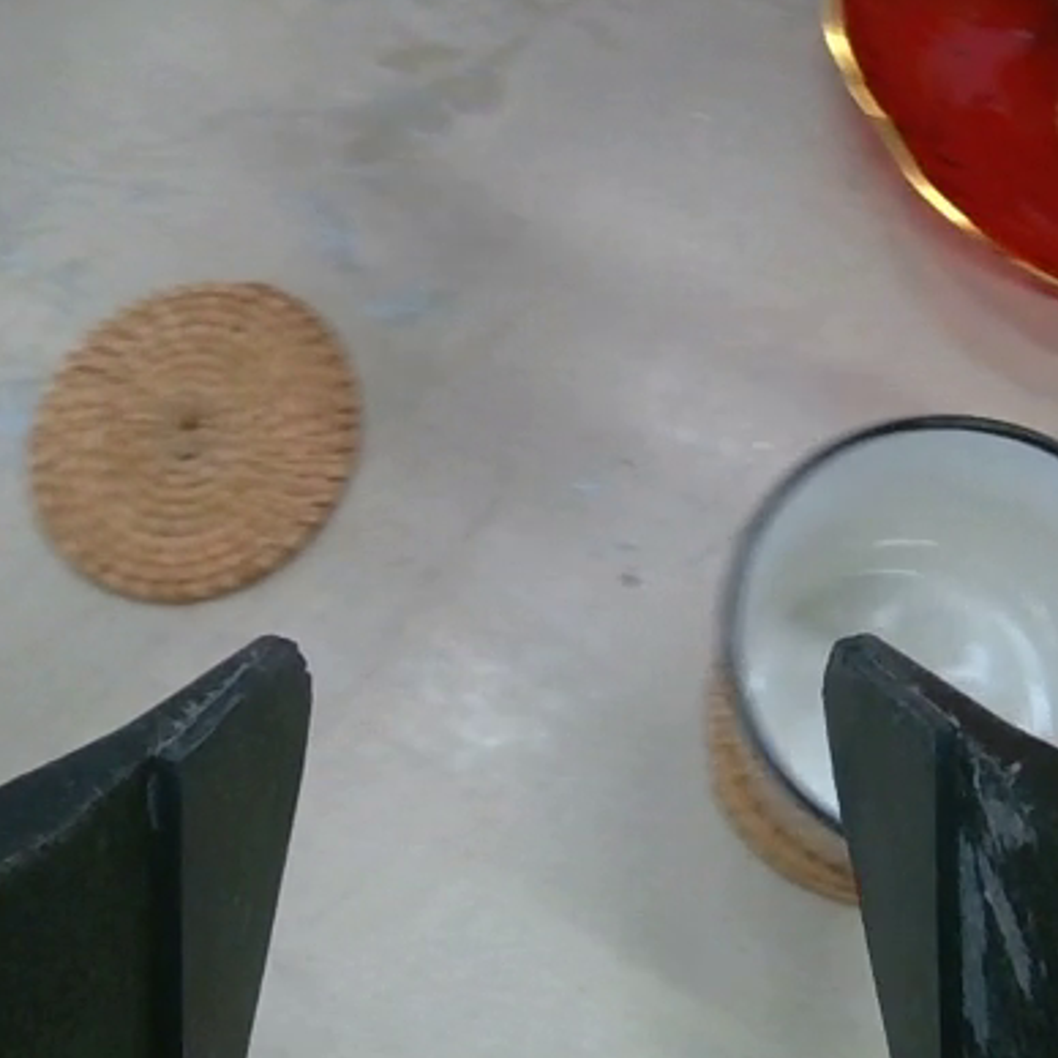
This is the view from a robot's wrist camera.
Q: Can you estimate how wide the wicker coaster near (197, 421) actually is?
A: 10.8 centimeters
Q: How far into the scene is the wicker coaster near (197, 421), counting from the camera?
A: 37.1 centimeters
